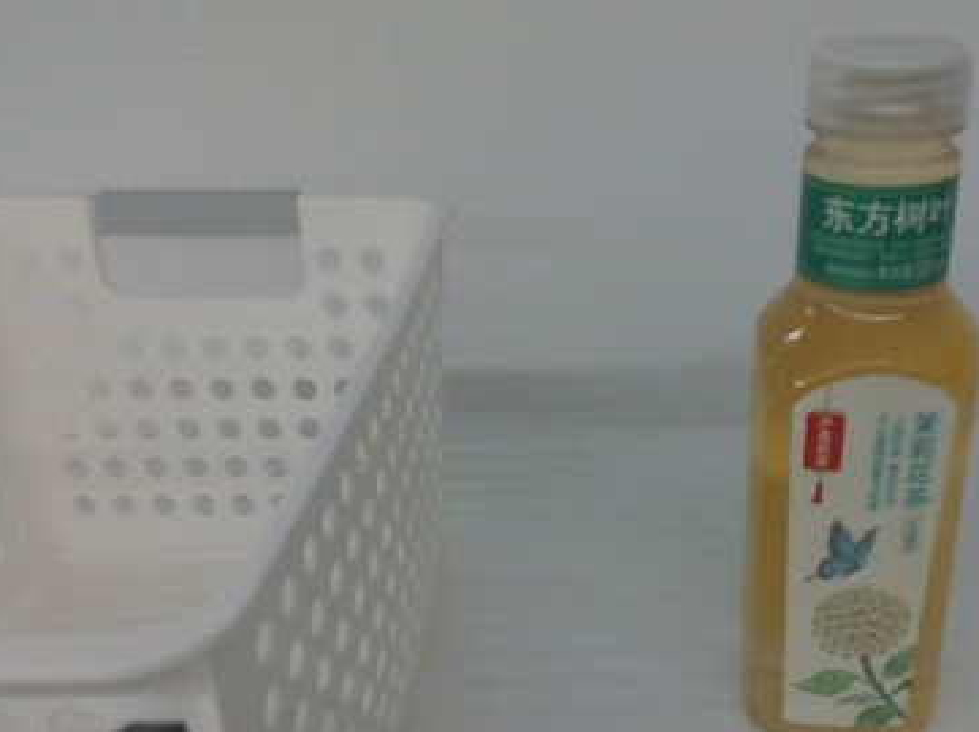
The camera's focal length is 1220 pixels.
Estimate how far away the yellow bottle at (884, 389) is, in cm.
31.3
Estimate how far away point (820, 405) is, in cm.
31.8
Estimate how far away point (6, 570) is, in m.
0.45
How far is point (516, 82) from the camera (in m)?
0.54
